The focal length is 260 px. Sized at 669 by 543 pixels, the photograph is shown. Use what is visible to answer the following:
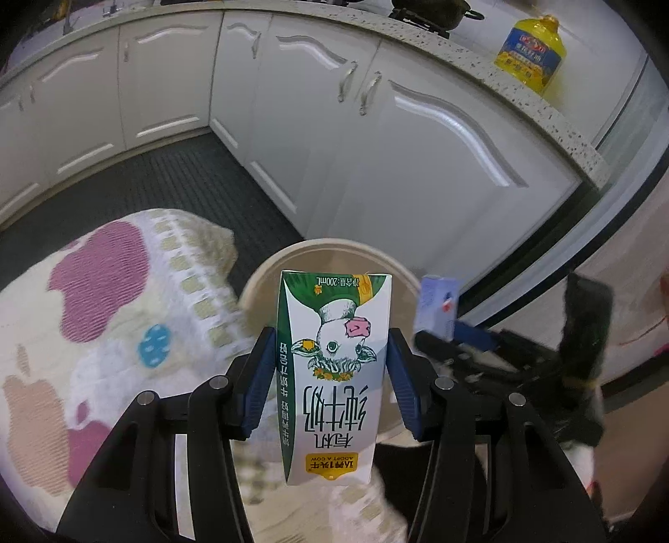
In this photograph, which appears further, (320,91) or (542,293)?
(320,91)

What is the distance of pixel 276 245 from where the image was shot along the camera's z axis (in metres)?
0.869

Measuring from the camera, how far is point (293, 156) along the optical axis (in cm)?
71.6

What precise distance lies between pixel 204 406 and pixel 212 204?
97.7 cm

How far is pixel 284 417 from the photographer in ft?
0.309

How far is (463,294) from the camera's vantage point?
49.3cm

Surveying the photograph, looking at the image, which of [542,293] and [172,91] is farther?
[172,91]

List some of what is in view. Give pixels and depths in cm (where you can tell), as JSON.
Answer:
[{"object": "patterned cloth", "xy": [105, 313]}, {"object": "beige bin", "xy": [259, 284], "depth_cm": 29.6}]

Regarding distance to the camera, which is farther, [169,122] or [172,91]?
[169,122]

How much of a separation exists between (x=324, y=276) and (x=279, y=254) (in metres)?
0.223

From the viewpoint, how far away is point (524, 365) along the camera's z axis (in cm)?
16.4

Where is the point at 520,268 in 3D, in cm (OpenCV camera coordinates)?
(34.0, -0.9, 37.2)

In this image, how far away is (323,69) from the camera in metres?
0.480

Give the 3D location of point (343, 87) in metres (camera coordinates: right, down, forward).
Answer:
(0.026, -0.420, 0.469)

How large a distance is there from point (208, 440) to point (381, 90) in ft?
1.848

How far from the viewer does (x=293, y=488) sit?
0.439ft

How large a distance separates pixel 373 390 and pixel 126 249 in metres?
0.246

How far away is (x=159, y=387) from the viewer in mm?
144
